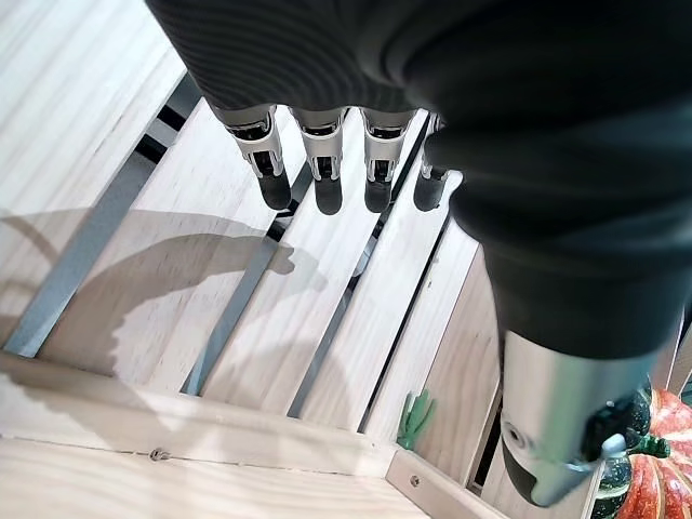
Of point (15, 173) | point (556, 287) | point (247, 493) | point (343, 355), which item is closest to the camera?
point (556, 287)

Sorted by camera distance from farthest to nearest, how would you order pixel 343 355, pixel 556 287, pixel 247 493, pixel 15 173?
pixel 343 355
pixel 247 493
pixel 15 173
pixel 556 287

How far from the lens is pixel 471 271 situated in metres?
0.364

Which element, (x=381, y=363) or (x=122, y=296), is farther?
(x=381, y=363)

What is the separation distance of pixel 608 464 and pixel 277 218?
0.318 metres

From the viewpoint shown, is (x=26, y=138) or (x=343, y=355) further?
(x=343, y=355)

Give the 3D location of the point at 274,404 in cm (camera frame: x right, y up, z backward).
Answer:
(-5.4, -8.5, -23.0)

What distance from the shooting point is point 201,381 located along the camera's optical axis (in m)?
0.195

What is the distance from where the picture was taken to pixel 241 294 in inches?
8.18

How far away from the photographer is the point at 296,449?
0.722 ft

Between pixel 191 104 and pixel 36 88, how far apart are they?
0.201 ft

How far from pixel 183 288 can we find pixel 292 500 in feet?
0.426

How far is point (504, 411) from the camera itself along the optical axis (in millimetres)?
91

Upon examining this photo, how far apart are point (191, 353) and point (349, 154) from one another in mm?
168

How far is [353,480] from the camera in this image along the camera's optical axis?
0.247m

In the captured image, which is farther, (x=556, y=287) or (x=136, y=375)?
(x=136, y=375)

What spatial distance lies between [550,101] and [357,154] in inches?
8.47

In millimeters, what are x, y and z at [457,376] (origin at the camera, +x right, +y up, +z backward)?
(99, -93, -322)

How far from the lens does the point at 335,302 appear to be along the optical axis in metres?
0.258

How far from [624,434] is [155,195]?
0.661 ft

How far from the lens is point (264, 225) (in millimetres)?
211

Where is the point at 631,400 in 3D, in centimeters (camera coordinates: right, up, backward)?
(6.0, -2.6, -7.2)

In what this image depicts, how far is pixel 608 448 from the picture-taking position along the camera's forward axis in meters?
0.079
